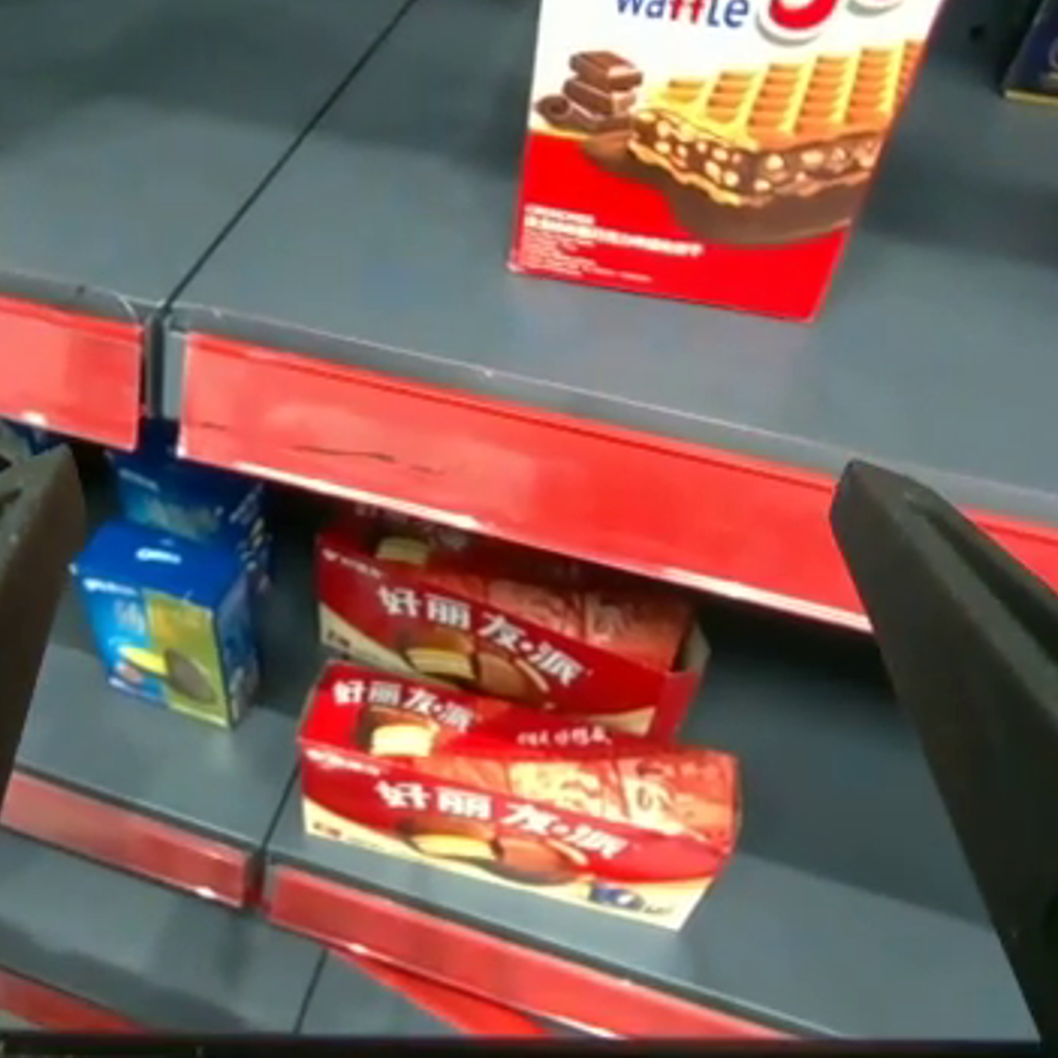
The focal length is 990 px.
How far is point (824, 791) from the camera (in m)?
0.651
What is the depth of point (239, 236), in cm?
34.6
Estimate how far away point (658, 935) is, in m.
0.595
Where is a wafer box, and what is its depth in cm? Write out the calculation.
Pixel: (715, 110)
Opposite edges: (530, 109), (880, 148)
Apparent size = √((880 - 530)² + (148 - 109)²) = 352 px
Real size ≈ 9.8 cm
Depth = focal length × real size / apparent size = 990 × 9.8 / 352 = 27.6 cm
